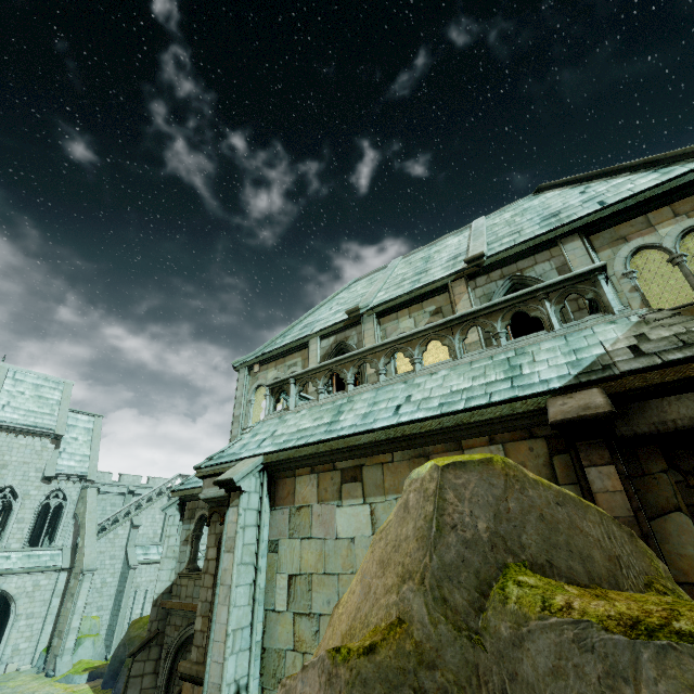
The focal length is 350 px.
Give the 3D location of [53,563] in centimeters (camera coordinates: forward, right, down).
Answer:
(2641, -2232, 1646)

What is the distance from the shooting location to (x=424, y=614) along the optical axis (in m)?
2.95

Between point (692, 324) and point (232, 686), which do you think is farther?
point (232, 686)

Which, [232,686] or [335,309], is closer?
[232,686]

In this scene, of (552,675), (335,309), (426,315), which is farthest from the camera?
(335,309)

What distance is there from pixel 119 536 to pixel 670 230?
41.9 metres

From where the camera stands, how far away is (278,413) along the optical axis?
34.3ft

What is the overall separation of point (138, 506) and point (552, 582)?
40.7 metres

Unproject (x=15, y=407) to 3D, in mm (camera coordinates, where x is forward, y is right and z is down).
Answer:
(28234, -26955, 4897)

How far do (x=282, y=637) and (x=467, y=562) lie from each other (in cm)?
560

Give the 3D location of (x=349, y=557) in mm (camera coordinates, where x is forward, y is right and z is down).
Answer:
(6492, 51, 3946)

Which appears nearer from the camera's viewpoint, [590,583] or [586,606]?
[586,606]

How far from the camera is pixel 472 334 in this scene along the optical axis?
10.1m

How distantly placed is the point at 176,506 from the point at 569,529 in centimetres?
1396

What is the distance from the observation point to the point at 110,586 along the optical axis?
30.0m

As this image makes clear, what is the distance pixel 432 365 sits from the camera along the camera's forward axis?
807 centimetres

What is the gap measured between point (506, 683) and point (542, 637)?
0.46 metres

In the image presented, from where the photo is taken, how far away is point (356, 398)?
855 cm

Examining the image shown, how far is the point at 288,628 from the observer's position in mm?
6668

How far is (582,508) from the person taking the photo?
350cm

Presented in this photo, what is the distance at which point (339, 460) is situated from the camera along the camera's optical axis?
7293mm

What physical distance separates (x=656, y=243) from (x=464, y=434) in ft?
23.6

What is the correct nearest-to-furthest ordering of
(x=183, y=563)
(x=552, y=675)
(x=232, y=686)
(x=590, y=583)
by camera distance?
(x=552, y=675)
(x=590, y=583)
(x=232, y=686)
(x=183, y=563)
